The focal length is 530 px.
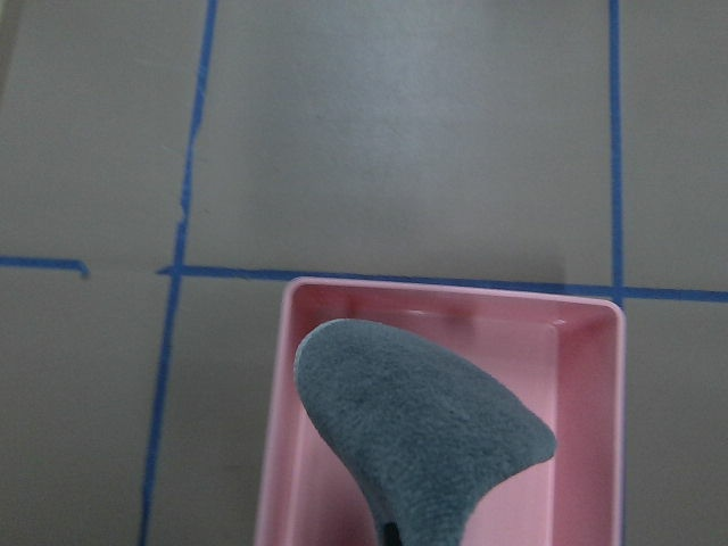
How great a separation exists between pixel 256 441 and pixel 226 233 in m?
0.189

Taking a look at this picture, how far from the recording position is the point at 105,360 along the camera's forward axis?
47.0cm

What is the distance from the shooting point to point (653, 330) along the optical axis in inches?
18.92

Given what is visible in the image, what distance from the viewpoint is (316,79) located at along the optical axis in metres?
0.515

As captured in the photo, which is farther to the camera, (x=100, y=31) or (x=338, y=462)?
(x=100, y=31)

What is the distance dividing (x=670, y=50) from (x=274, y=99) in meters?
0.398

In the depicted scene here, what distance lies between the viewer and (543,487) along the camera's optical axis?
0.454 metres

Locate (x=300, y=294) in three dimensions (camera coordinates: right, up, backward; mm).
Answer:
(-48, -17, -393)

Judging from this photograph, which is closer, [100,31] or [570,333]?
[570,333]

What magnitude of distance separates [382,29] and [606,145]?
0.813 ft

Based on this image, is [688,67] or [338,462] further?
[688,67]

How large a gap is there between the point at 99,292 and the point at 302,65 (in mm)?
289

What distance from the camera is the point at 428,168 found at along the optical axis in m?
0.503

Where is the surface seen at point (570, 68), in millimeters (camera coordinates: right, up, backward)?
(203, 201, -521)

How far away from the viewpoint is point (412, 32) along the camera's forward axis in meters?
0.525

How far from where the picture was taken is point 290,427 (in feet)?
1.350

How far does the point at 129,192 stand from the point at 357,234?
8.61 inches

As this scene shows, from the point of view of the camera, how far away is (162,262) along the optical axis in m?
0.484

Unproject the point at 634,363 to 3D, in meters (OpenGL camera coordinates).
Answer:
(0.243, -0.083, -0.475)

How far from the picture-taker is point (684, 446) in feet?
1.525

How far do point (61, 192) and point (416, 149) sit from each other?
33.8cm
